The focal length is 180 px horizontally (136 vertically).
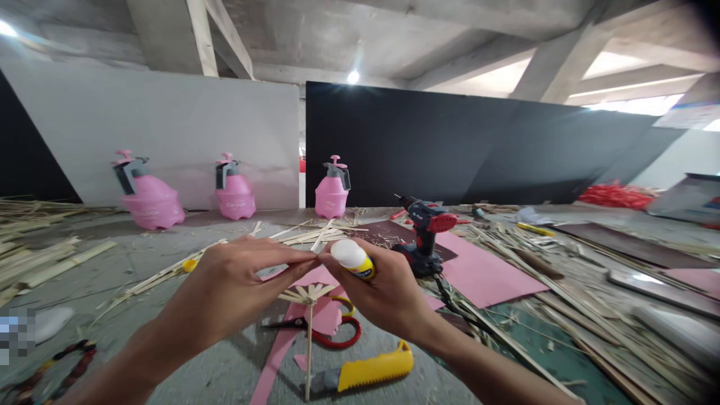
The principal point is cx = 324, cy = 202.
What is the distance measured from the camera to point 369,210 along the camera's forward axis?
81.9 centimetres

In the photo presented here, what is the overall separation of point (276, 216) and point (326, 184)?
26.7cm

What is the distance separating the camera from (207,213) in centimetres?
72.1

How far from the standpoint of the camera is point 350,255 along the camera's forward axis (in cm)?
13.3

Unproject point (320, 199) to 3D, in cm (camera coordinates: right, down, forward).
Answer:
(-1.4, -1.4, 68.5)

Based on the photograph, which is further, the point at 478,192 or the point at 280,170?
the point at 478,192

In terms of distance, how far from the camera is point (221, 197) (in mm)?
606

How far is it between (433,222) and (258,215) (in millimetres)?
621

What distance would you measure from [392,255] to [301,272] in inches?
3.38

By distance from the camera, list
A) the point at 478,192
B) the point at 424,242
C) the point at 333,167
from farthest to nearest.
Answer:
the point at 478,192 > the point at 333,167 > the point at 424,242

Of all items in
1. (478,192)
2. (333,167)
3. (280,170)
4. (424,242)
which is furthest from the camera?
(478,192)

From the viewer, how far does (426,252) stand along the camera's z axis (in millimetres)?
399

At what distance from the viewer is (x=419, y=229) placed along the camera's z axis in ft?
1.283

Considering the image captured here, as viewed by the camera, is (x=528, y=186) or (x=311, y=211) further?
(x=528, y=186)

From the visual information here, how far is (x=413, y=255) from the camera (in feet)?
1.383

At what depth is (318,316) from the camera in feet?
1.020

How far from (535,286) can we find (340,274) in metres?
0.546

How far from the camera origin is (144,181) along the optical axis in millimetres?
513

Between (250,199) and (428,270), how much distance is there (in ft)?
2.010

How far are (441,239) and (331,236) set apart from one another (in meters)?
0.361

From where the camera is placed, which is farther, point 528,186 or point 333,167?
point 528,186

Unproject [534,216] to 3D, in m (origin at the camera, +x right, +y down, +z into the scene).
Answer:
(0.886, 0.077, 0.739)

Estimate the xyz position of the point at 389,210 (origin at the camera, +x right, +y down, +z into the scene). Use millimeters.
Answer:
(310, 51, 830)
